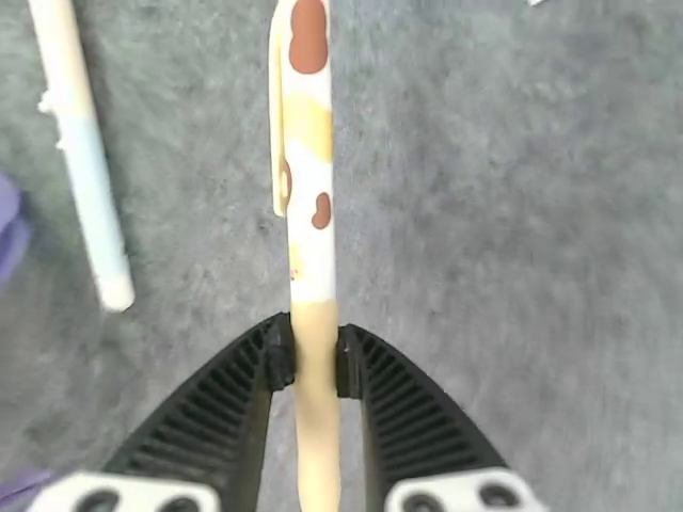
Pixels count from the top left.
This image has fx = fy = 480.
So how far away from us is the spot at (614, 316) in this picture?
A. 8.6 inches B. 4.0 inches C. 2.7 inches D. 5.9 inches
A
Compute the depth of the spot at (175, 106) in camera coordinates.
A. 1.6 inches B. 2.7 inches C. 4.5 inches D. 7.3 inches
D
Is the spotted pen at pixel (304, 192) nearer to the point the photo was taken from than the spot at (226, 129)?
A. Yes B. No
A
